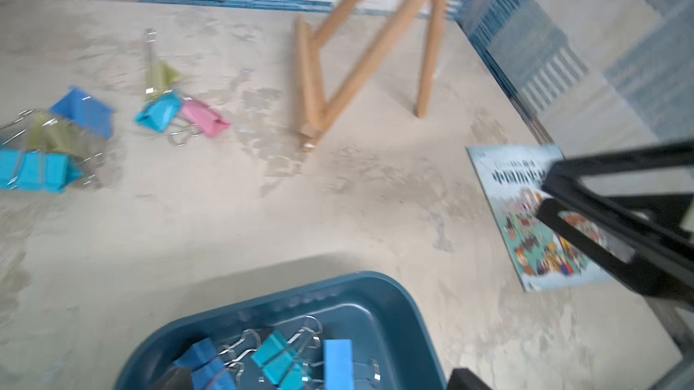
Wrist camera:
If the blue binder clip @ (80, 108) and the pink clip @ (203, 116) swapped places, on which side of the pink clip @ (203, 116) would the blue binder clip @ (80, 108) then be in the image, right or left?
a) left
b) right
-> b
If the pink clip @ (203, 116) tows the blue binder clip @ (80, 108) behind it, which way is the pair heading in the image, left or right?
a) right
b) left
-> a
